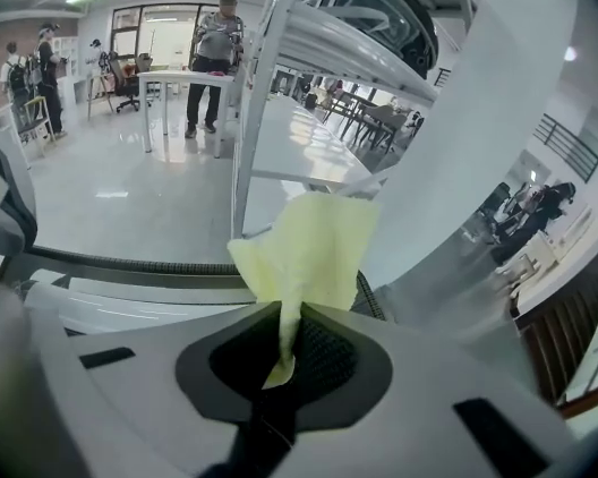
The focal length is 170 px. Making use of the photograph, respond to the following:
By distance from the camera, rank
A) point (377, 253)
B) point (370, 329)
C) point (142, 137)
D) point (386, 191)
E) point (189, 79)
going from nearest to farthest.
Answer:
point (370, 329) → point (386, 191) → point (377, 253) → point (189, 79) → point (142, 137)

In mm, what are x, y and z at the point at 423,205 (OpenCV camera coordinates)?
(355, -88, 423)

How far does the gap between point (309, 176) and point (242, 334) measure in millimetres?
539

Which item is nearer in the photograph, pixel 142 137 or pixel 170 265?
pixel 170 265

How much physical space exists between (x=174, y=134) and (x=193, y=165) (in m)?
0.835

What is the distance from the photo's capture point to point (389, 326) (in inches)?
2.84

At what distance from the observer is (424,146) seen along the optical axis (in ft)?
1.224

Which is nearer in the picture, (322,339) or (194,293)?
(322,339)

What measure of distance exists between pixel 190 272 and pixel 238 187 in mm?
313

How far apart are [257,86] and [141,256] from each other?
1035 millimetres

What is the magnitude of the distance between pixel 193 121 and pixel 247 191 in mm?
2027

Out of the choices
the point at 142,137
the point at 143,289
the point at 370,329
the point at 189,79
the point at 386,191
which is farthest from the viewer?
the point at 142,137

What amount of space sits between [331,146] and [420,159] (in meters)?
0.517

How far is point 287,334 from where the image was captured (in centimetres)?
10.3

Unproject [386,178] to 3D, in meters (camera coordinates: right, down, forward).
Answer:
(0.319, -0.213, 0.554)

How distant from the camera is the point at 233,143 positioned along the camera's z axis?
174.9 cm

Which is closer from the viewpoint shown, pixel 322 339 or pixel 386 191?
pixel 322 339

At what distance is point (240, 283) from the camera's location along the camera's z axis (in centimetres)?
20.7

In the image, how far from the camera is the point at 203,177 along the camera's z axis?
4.177 ft

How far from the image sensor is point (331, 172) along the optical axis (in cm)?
60.8

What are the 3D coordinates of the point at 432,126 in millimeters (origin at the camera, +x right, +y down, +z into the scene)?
(366, -293, 336)

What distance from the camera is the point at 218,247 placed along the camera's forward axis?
37.65 inches

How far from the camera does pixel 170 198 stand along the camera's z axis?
1037 millimetres
